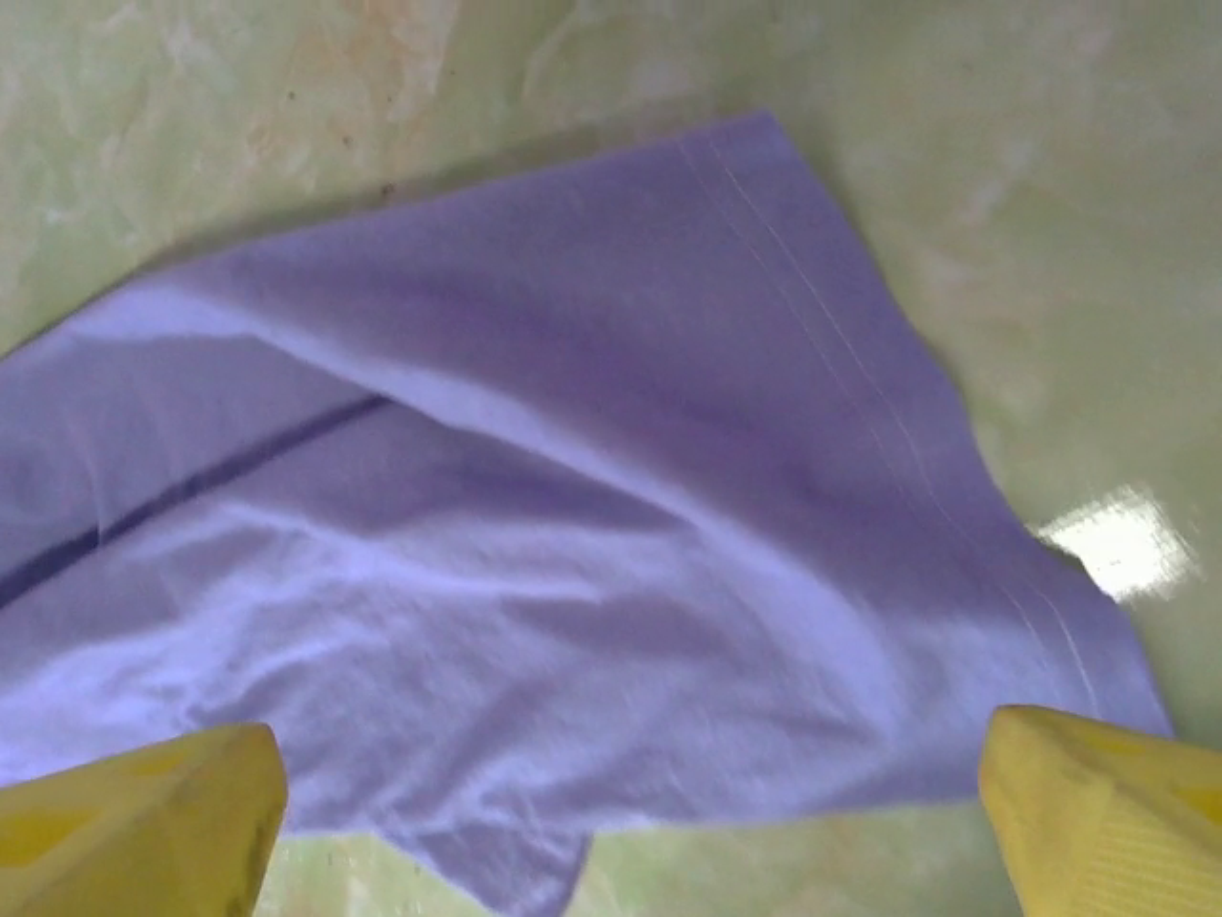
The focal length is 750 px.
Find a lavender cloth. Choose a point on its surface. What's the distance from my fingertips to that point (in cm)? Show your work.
Where the fingertips would meet: at (630, 750), depth ~ 9.3 cm
Lavender cloth: at (562, 491), depth ~ 21.5 cm
Forward = object depth - fingertip depth = 21.5 - 9.3 = 12.2 cm
Right of the fingertips ~ -1.7 cm
Down from the fingertips ~ -2.7 cm
Total distance = sqrt(forward**2 + right**2 + down**2) = sqrt(12.2**2 + (-1.7)**2 + (-2.7)**2) = 12.6 cm
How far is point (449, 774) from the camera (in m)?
0.249
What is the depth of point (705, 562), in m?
0.206
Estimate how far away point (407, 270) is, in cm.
21.5
